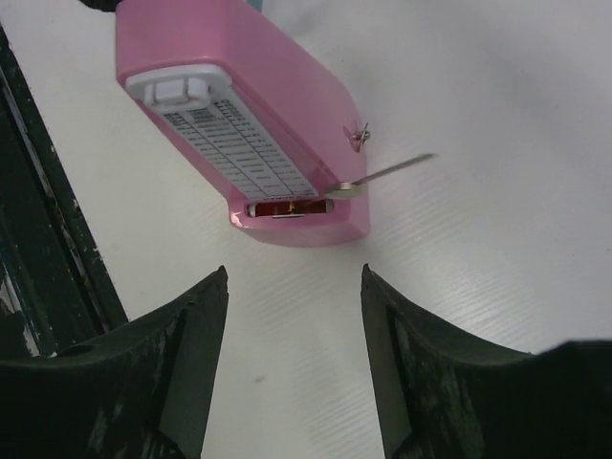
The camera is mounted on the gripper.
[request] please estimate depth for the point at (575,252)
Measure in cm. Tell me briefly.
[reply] 25.6 cm, roughly.
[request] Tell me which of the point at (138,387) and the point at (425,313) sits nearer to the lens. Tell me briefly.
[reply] The point at (138,387), by the look of it.
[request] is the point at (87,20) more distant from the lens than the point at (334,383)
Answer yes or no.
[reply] Yes.
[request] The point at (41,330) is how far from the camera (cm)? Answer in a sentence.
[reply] Its depth is about 34.8 cm.
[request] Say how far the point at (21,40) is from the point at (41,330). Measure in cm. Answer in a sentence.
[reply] I'd say 28.9 cm.
